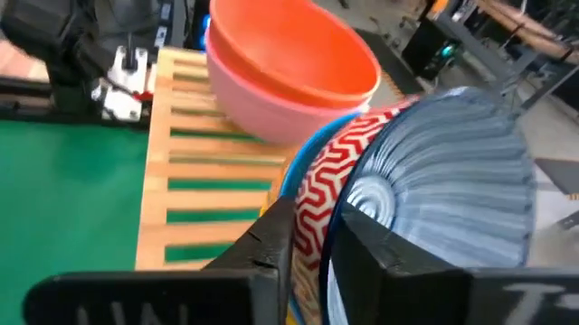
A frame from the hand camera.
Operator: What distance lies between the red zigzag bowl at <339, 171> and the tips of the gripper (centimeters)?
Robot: My estimate: 2.3 cm.
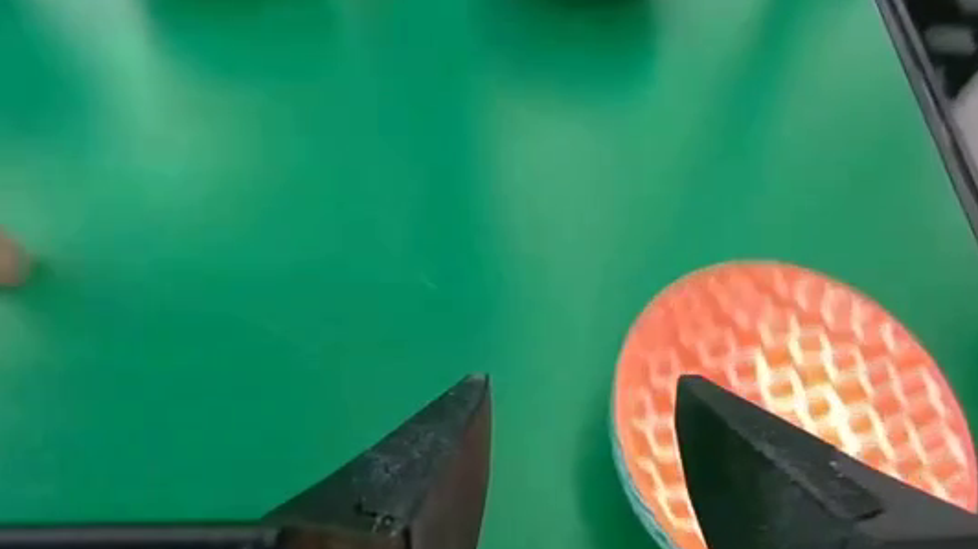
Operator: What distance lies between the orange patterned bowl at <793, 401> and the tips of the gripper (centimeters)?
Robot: My estimate: 16.0 cm.
